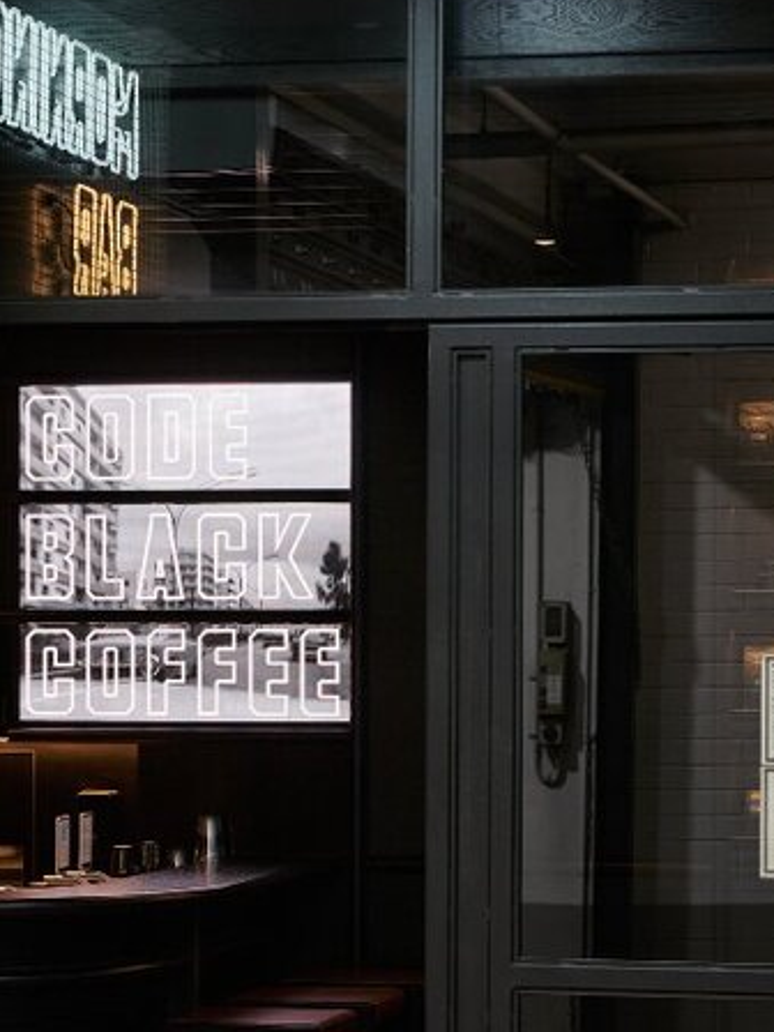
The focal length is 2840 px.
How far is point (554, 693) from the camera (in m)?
5.785
